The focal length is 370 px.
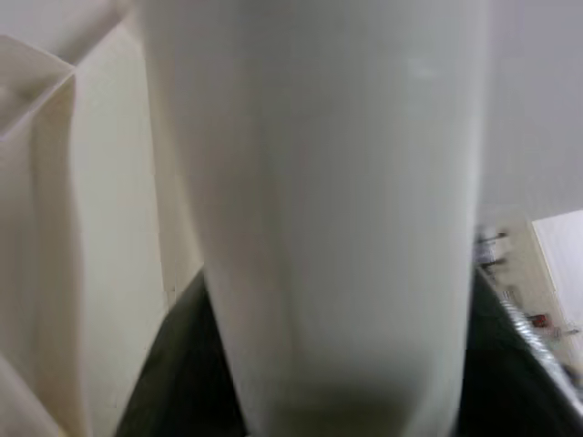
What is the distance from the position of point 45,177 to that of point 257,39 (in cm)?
13.8

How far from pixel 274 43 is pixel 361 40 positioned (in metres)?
0.014

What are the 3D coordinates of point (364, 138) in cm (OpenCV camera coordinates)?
(1.0, -1.2, 5.7)

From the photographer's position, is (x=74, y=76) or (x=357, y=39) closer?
(x=357, y=39)

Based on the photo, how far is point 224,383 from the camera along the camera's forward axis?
63 mm

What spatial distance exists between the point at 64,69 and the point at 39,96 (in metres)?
0.023

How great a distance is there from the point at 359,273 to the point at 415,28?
0.123ft

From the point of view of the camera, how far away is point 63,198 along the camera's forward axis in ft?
0.508

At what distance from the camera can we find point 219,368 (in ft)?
0.206

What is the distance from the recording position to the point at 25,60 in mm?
152

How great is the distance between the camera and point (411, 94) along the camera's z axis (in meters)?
0.057

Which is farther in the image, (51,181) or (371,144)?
(51,181)

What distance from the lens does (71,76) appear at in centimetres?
17.0

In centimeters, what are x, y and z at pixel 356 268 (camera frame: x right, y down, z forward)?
(0.9, 0.8, 5.7)

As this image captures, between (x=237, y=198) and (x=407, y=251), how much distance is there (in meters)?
0.028

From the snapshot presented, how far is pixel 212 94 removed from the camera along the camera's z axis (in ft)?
0.199

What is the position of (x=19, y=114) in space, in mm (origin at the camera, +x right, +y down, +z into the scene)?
(-111, -41, 145)

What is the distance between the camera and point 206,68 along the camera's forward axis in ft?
0.203

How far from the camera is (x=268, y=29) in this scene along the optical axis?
0.050 meters

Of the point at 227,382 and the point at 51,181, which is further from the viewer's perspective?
the point at 51,181

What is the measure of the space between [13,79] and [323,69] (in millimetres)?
152
